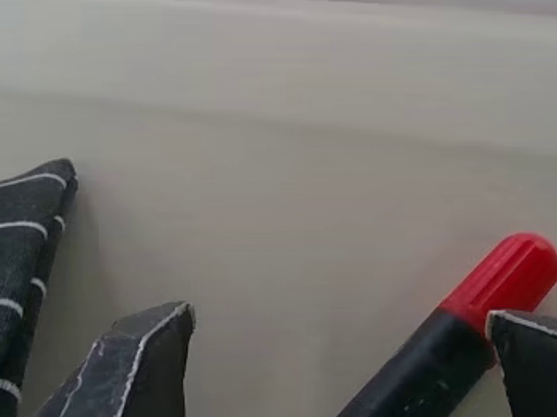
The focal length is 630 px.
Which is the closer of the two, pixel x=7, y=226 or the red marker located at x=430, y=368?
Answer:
the red marker located at x=430, y=368
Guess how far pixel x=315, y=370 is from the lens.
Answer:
approximately 13.7 centimeters
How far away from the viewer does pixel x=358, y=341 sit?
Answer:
approximately 14.0 centimeters
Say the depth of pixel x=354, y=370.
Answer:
approximately 13.7 centimeters
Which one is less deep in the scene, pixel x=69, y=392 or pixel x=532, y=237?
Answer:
pixel x=69, y=392
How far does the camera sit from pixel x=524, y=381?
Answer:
approximately 8.8 centimeters
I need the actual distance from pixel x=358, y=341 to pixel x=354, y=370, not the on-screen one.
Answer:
approximately 0.7 centimeters
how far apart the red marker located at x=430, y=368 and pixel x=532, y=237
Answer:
approximately 3.8 centimeters
